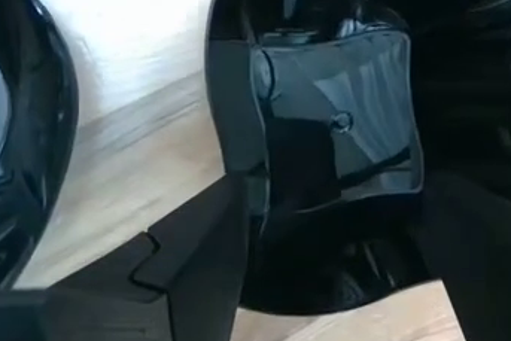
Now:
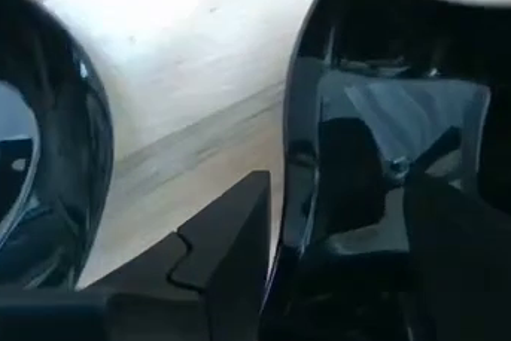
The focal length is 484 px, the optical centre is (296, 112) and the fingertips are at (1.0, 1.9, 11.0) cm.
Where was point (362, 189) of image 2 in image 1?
[312, 149]
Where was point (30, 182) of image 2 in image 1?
out of view
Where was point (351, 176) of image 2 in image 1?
[298, 140]
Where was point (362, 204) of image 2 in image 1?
[315, 162]
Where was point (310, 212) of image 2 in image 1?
[266, 179]
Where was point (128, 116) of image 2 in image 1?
[93, 85]
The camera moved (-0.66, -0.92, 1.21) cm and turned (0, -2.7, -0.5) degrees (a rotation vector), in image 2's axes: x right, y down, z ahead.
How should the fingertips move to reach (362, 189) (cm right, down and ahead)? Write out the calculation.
Same point in image 1: (312, 149)
Lens distortion: small
Without the rotation = (312, 149) rotated by (0, 2.7, 0.5) degrees = (335, 149)
Disparity in y = 149 - 189 = -40 px
Pixels from centre = 149 - 112 = 37 px
Depth = (focal length * move down - pixels from centre * move ahead) / disparity = (484 * (-0.92) - 37 * 1.21) / (-40) = (-445.28 - 44.77) / (-40) = -490.05 / (-40) = 12.3 cm
Right of the camera = (x - centre x) * depth / focal length = (362 - 296) * 12.3 / 484 = 1.7 cm
Down from the camera = (y - centre y) * depth / focal length = (189 - 112) * 12.3 / 484 = 2.0 cm
Offset = (right, down, depth) - fingertips = (1.7, 2.0, 12.3) - (1.0, 1.9, 11.0) = (0.7, 0.1, 1.3) cm
If I closed now, would that point be between the fingertips? maybe
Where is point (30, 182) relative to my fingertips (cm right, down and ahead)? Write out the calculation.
Same point in image 1: out of view, so can't triangulate
Depth by eye: about 11.4 cm
Right of the camera = (x - centre x) * depth / focal length = (30 - 296) * 11.4 / 484 = -6.3 cm
Down from the camera = (y - centre y) * depth / focal length = (182 - 112) * 11.4 / 484 = 1.6 cm
Offset = (right, down, depth) - fingertips = (-6.3, 1.6, 11.4) - (1.0, 1.9, 11.0) = (-7.3, -0.3, 0.4) cm
If I closed now, would that point be between the fingertips? no
